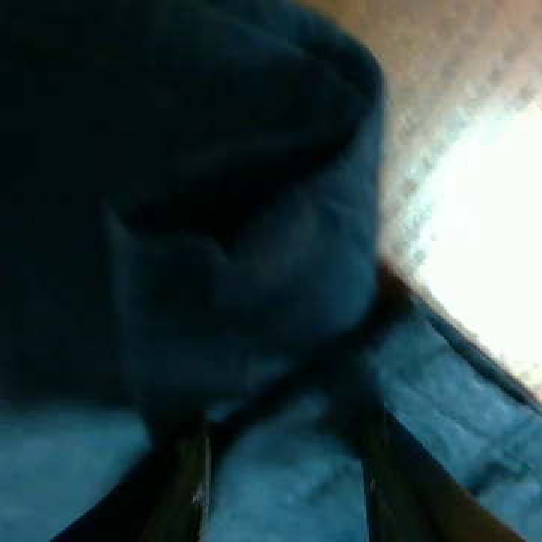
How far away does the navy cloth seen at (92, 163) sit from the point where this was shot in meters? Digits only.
0.076
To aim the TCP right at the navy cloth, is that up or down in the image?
up
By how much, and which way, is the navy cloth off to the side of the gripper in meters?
left 0.030
